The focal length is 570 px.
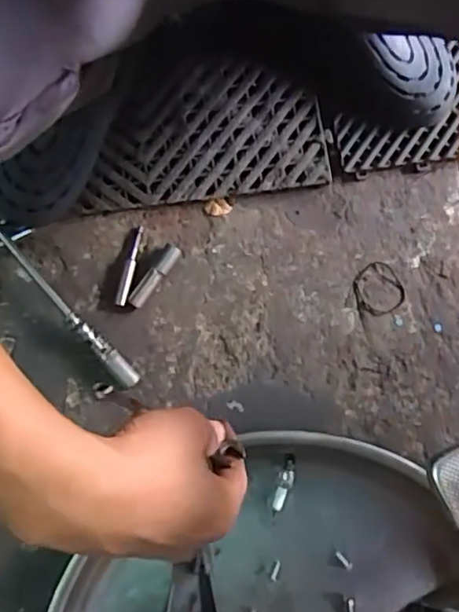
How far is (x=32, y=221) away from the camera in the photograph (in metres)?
0.61

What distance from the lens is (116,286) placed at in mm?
638

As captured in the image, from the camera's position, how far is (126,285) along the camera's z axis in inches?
24.58

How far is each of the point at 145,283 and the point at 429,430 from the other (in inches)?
13.65

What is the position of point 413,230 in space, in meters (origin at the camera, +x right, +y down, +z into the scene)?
(0.213, -0.089, 0.671)

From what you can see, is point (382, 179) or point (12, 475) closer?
point (12, 475)

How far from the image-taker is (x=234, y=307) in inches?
25.44

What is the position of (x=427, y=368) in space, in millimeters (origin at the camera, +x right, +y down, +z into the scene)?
(217, 67, 657)

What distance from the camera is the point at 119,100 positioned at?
636mm

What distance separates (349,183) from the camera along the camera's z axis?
66.7cm

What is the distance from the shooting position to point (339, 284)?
0.66m

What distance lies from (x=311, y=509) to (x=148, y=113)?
46.8 cm

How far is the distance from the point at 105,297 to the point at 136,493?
389 mm

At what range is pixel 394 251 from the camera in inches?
26.29

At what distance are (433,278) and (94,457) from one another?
513mm

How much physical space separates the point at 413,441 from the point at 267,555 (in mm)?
196

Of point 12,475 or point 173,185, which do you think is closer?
point 12,475

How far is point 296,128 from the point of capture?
651 mm

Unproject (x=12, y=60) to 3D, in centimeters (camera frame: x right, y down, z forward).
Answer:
(-12.1, -13.6, 30.1)

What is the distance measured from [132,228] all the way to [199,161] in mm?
108
